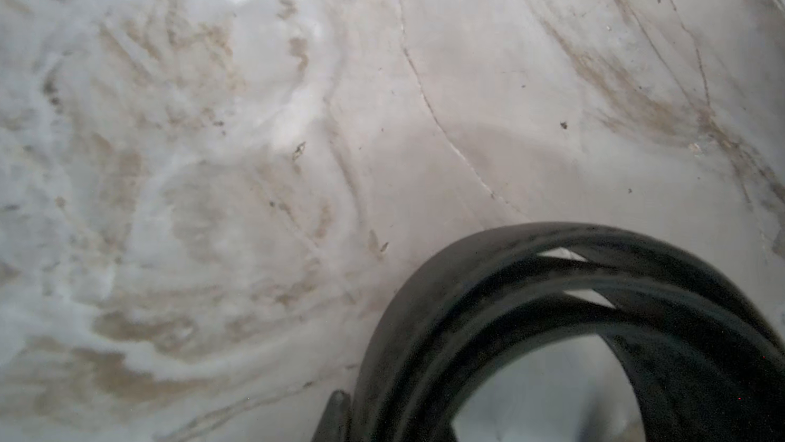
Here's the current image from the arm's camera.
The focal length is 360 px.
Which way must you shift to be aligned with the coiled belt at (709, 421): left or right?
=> Right
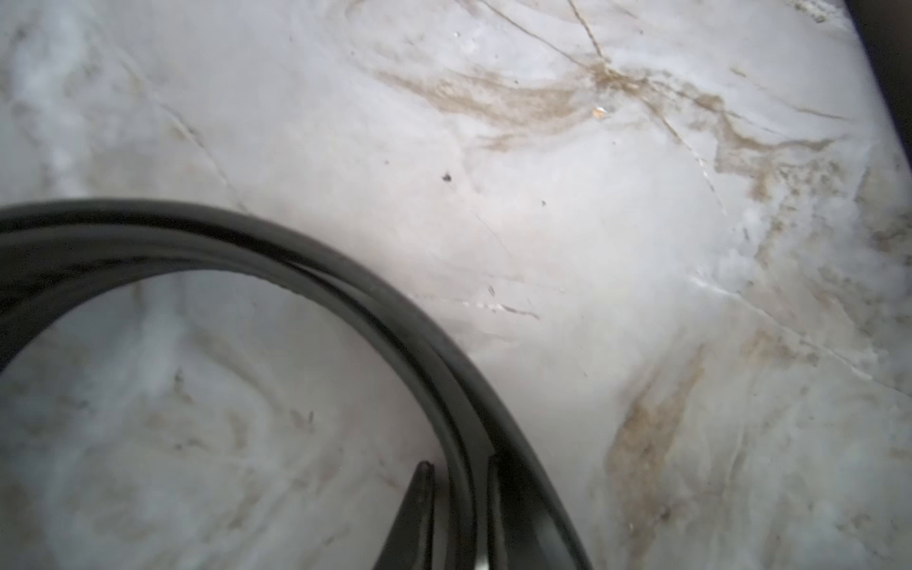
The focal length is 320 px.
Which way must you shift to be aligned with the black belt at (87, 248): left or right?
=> Left
